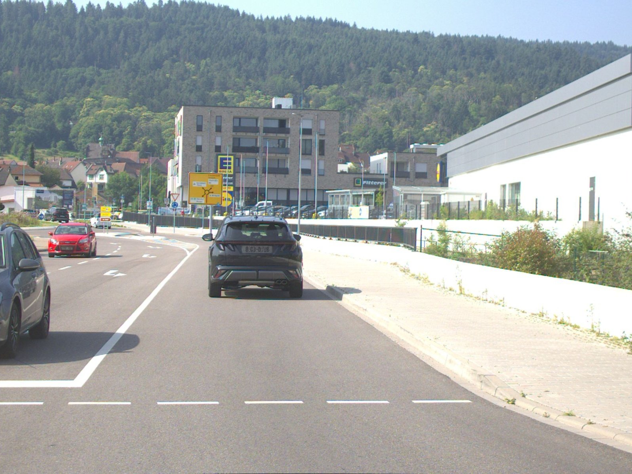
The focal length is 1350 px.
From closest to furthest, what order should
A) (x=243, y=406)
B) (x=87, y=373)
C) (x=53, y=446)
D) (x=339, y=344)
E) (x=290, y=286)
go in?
(x=53, y=446)
(x=243, y=406)
(x=87, y=373)
(x=339, y=344)
(x=290, y=286)

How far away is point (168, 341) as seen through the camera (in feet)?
55.0

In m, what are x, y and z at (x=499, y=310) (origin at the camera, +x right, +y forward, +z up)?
(2.94, 21.71, -1.16)

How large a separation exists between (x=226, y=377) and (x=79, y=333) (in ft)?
17.6

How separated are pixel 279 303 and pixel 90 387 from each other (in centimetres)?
1250

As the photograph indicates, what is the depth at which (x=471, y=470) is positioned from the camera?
8.22 metres

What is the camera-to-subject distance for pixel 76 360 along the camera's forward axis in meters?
14.3

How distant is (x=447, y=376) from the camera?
13291 mm

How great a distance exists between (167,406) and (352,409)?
150 cm

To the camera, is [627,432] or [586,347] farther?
[586,347]

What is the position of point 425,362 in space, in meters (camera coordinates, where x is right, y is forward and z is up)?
(1.18, 14.63, -1.34)

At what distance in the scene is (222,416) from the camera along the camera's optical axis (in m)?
10.5

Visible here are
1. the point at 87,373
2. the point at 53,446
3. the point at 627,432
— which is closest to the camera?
the point at 53,446

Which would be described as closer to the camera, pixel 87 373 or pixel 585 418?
pixel 585 418

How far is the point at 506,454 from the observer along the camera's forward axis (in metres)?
8.81

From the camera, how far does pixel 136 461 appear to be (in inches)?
331

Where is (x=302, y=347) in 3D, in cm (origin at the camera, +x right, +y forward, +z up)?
(-16, 1630, -132)

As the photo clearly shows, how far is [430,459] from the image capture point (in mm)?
8527

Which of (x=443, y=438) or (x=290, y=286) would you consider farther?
(x=290, y=286)

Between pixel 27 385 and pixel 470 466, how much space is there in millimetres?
5118

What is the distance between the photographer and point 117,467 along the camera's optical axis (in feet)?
26.9

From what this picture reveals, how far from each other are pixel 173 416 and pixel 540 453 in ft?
9.77

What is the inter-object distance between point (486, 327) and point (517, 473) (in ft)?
32.6
